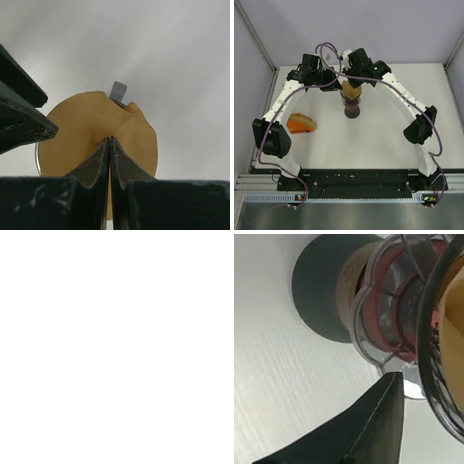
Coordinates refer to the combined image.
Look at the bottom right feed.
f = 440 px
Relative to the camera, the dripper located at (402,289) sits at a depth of 200 millimetres.
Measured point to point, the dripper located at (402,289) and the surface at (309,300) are 142 millimetres apart.
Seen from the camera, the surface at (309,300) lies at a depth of 332 millimetres.
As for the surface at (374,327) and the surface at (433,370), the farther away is the surface at (374,327).
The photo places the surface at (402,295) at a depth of 200 millimetres.
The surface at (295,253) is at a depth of 336 millimetres.
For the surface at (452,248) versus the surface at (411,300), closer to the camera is the surface at (452,248).
